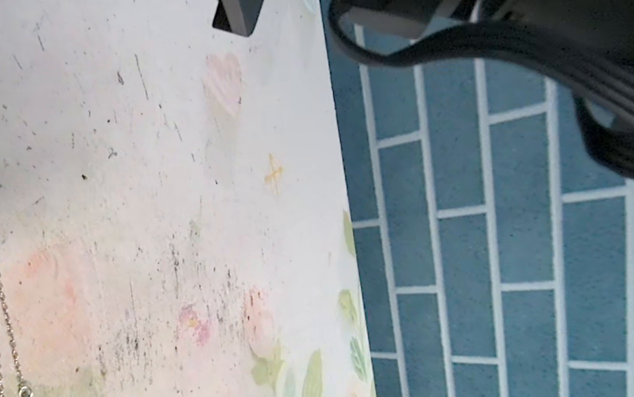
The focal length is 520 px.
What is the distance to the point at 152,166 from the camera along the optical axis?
9.36 inches

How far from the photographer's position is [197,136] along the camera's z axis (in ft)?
0.896

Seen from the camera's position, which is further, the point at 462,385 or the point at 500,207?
the point at 462,385

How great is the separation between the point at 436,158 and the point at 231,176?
23.1 cm

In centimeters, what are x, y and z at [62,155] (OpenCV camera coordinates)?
(-9.6, -1.7, 18.9)

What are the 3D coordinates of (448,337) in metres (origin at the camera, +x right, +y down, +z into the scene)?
(0.110, 0.119, 0.514)

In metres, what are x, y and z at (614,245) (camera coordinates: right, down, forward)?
(0.197, 0.038, 0.460)

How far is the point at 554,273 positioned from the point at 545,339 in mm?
52

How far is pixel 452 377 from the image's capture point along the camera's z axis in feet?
1.708

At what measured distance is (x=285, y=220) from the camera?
0.355 m

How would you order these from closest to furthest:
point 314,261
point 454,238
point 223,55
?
point 223,55 → point 314,261 → point 454,238

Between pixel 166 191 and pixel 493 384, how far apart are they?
14.86 inches

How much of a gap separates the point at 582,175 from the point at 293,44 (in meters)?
0.223

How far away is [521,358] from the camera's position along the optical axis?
19.55 inches

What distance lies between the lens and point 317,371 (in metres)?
0.381

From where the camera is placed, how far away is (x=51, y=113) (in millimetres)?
186

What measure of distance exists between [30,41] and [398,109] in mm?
347

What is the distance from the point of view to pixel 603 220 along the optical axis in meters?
0.458

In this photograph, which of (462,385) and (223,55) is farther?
(462,385)

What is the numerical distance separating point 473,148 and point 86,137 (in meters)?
0.340

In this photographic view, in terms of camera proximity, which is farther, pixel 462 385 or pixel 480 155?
pixel 462 385

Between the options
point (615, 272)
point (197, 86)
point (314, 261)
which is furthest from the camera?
point (615, 272)

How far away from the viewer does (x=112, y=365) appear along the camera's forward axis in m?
0.199
